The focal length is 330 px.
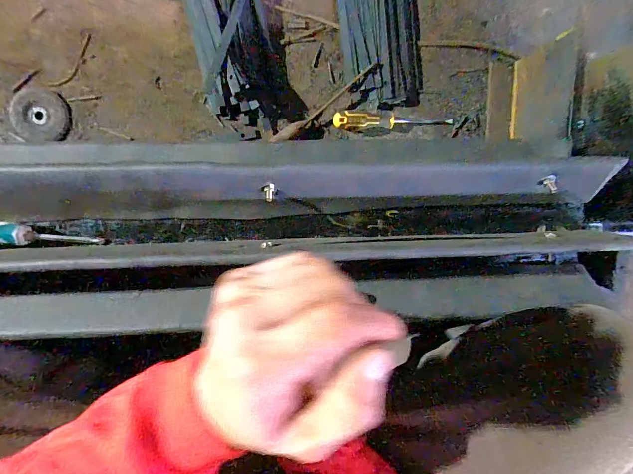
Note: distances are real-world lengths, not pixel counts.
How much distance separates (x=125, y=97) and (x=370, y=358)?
2.098 feet

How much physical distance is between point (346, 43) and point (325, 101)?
0.10 meters

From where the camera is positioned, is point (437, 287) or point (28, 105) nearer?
point (437, 287)

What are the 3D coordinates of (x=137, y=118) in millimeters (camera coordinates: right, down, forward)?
(-317, -210, 592)

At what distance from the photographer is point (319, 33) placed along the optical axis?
1.937 feet

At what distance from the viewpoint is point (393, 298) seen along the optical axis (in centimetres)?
46.2

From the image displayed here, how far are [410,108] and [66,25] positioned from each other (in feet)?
2.02

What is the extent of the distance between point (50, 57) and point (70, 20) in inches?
2.81

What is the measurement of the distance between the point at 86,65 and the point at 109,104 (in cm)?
7.6

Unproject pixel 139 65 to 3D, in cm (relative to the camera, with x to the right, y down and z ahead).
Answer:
(-30.7, -29.8, 57.9)

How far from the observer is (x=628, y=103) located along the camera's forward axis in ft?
1.26

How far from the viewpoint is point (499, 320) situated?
333 millimetres

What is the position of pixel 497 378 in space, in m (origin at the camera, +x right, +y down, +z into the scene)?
(0.173, 0.135, 0.319)

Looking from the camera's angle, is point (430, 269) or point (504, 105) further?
point (504, 105)

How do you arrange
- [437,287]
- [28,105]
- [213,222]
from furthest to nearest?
[28,105] → [437,287] → [213,222]

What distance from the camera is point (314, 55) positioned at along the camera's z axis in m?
0.60

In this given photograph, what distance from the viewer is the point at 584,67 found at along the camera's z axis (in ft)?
1.43

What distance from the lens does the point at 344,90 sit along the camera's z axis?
0.60m

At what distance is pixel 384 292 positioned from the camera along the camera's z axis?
46.2 cm

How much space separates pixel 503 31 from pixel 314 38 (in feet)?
1.16

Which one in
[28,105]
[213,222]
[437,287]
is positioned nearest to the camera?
[213,222]

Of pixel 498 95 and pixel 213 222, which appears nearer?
pixel 213 222

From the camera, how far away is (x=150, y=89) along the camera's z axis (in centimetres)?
58.5
